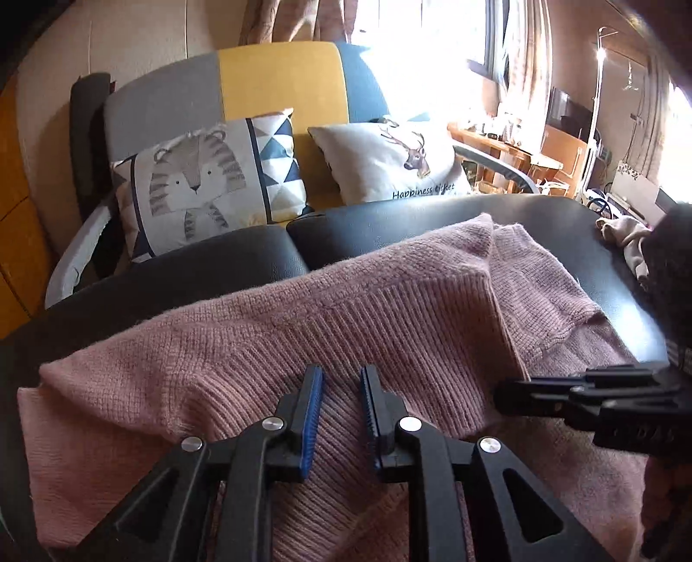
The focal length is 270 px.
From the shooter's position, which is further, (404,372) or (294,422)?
(404,372)

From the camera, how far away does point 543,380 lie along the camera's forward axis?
0.350 ft

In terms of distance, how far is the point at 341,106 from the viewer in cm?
66.5

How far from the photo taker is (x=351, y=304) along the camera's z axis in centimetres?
14.3

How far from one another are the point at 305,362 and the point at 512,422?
0.119m

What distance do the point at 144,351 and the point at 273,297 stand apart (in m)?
0.082

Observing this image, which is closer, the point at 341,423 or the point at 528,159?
the point at 341,423

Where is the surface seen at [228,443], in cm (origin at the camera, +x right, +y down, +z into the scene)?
(-3.6, 4.6, 7.2)

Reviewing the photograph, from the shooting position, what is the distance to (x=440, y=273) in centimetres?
15.4

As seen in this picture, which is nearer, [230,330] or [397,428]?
[397,428]

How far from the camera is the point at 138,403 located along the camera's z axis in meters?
0.098

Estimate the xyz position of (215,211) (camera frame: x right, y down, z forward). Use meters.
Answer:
(-0.301, -0.218, 0.562)

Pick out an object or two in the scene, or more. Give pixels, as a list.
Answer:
- black seat [432,225]

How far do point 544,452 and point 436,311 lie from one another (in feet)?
0.358

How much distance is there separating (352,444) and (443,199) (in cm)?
37.1

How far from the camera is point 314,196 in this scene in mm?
739

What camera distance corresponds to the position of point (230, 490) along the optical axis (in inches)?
1.95

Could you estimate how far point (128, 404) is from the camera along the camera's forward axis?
0.095m
